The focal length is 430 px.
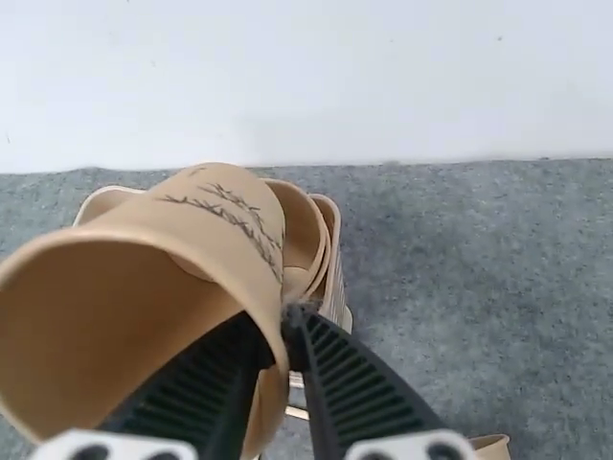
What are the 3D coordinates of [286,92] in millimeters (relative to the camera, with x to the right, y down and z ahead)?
(-24, -113, 354)

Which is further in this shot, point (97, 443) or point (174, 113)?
point (174, 113)

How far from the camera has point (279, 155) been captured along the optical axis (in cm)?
42.3

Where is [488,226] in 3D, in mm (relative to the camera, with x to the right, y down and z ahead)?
(149, -3, 374)

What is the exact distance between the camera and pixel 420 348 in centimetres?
33.4

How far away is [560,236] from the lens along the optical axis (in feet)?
1.184

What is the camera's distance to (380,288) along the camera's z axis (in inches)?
14.22

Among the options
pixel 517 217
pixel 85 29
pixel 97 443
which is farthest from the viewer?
pixel 517 217

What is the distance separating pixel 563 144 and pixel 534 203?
0.201 feet

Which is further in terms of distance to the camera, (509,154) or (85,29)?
(509,154)

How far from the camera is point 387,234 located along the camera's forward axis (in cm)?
38.3

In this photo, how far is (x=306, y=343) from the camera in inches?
4.28

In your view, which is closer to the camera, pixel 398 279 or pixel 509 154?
pixel 398 279

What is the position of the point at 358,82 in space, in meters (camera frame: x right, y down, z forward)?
(0.033, -0.116, 0.340)

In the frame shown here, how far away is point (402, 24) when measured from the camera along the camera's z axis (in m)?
0.296

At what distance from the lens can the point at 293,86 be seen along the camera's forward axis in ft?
1.144

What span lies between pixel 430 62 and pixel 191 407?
0.997 ft

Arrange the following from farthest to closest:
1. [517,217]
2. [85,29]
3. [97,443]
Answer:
[517,217] → [85,29] → [97,443]

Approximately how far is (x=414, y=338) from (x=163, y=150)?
0.295 m

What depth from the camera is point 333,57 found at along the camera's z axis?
32.2 centimetres

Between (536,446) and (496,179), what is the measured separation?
0.217 m

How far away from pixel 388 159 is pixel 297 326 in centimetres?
32.0

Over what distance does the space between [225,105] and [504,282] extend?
0.900 feet
